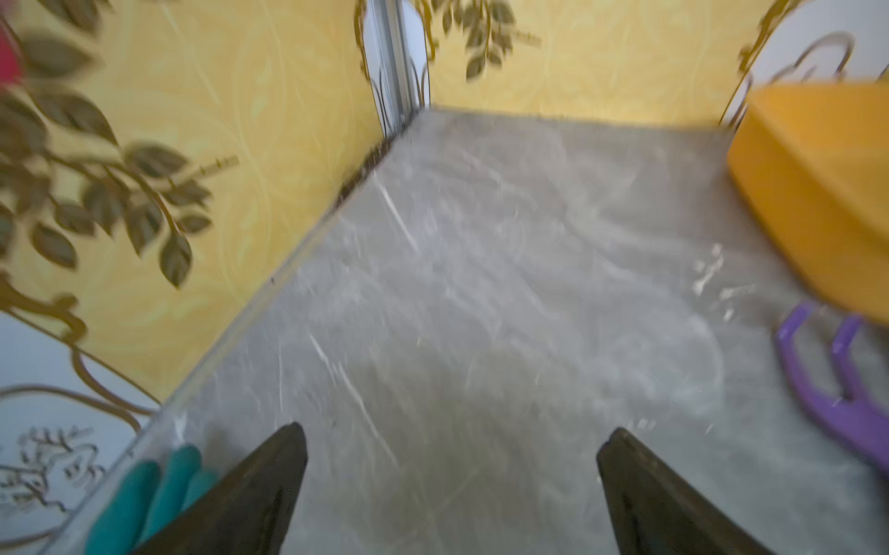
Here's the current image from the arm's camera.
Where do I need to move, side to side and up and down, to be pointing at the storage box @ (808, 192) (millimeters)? 267 millimeters right, 32 millimeters up
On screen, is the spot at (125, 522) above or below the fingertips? below
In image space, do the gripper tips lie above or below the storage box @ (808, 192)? below
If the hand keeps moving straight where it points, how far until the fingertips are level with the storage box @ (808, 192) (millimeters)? ~165 millimeters
